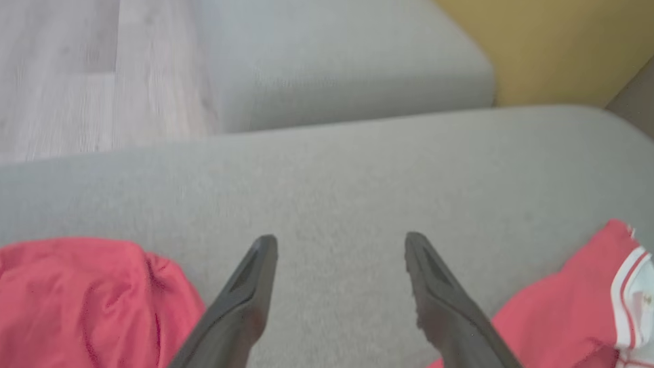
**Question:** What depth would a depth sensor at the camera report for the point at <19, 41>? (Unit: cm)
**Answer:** 109.8 centimeters.

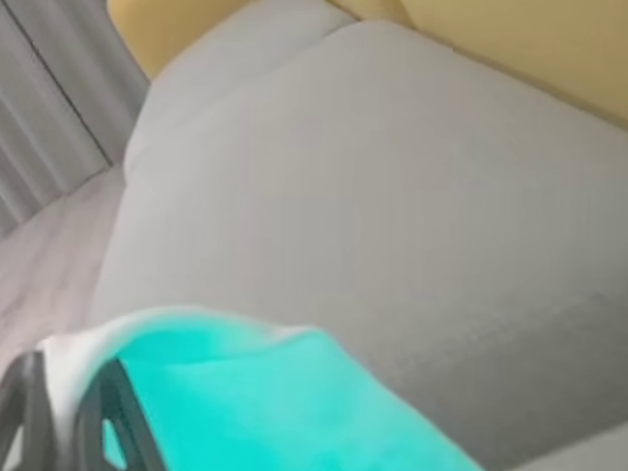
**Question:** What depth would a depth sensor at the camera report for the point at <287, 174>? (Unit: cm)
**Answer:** 92.9 centimeters.

